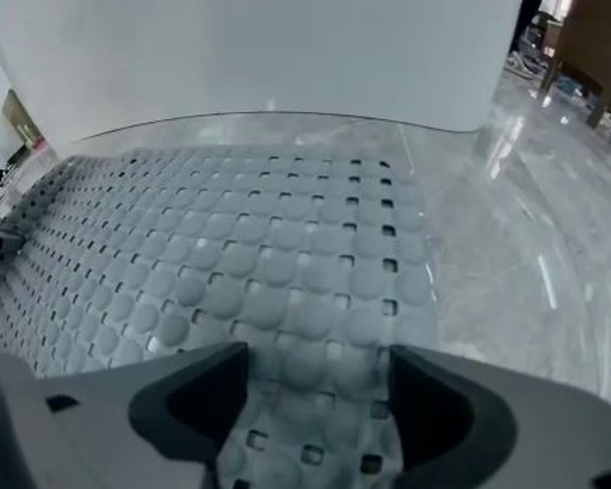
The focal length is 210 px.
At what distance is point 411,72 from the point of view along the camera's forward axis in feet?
0.600

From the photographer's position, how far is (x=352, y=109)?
0.244 m

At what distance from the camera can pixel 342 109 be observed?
0.248 metres

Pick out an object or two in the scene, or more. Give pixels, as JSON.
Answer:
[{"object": "mat", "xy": [231, 255]}]

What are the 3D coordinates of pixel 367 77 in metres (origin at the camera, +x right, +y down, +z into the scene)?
(0.072, -0.198, 0.205)

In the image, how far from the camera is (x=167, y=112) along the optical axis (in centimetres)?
31.8

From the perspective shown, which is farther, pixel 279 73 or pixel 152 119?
pixel 152 119

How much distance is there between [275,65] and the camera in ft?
0.720

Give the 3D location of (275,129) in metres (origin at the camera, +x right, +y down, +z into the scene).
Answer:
(-0.041, -0.151, 0.256)

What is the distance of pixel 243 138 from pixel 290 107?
0.081 metres

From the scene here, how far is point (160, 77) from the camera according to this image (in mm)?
258

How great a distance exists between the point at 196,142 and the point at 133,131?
232mm

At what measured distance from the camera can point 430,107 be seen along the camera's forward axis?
20.7 centimetres

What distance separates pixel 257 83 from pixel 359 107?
0.144 metres

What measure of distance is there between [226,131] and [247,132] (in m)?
0.037

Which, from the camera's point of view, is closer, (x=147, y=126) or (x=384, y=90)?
(x=384, y=90)

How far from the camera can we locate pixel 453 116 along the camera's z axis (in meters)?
0.205

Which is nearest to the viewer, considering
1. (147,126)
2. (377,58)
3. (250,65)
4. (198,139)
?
(377,58)
